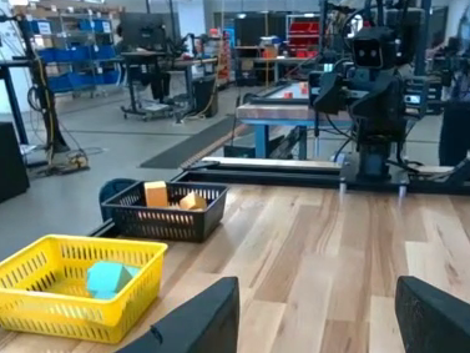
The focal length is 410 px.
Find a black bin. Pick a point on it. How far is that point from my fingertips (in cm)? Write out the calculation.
Where the fingertips would meet: at (324, 297), depth ≈ 11.0 cm
Black bin: at (143, 222), depth ≈ 56.8 cm
Ahead = object depth - fingertip depth = 56.8 - 11.0 = 45.8 cm
Right of the fingertips ≈ -21.2 cm
Down from the fingertips ≈ -2.5 cm
Total distance = √(ahead² + right² + down²) = √(45.8² + (-21.2)² + (-2.5)²) = 50.5 cm
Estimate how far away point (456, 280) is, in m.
0.470
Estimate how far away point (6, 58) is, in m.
3.712
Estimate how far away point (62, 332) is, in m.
0.381
